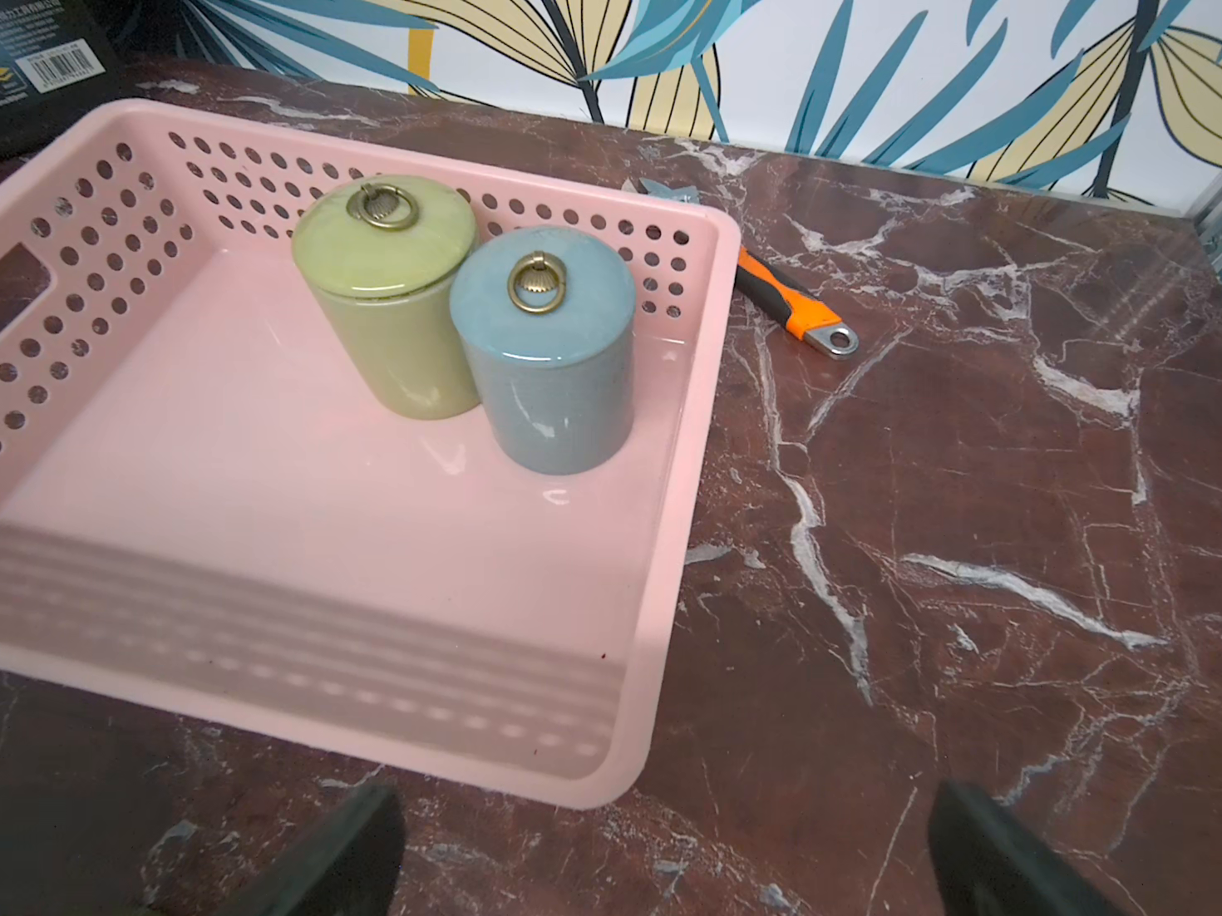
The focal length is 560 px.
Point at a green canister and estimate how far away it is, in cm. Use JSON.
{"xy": [386, 237], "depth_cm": 24.0}
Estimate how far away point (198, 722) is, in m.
0.236
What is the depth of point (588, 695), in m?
0.247
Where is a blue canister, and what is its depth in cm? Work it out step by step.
Location: (541, 293)
Endpoints: (463, 348), (632, 352)
Apparent size = √((632 - 463)² + (352 - 348)²) = 169 px
Physical size ≈ 7.0 cm
Distance from the camera = focal length · physical size / apparent size = 560 · 7.0 / 169 = 23.2 cm
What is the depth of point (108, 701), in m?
0.237
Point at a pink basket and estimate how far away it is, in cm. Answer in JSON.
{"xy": [170, 528], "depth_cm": 27.3}
